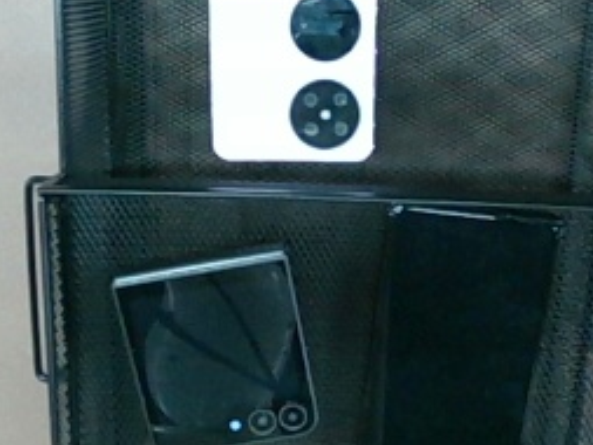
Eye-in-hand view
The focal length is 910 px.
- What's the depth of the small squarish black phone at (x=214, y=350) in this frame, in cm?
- Approximately 37.7cm.
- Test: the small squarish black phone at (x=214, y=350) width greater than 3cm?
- Yep
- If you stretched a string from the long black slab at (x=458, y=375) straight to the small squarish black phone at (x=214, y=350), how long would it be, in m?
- I'd say 0.106m.
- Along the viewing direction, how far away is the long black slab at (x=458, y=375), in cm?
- 39.6cm or so.
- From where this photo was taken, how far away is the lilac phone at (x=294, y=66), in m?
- The lilac phone at (x=294, y=66) sits about 0.406m away.
